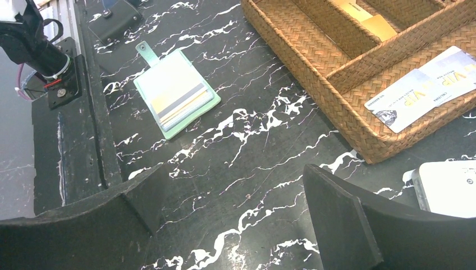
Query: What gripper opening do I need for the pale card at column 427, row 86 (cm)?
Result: 5.5 centimetres.
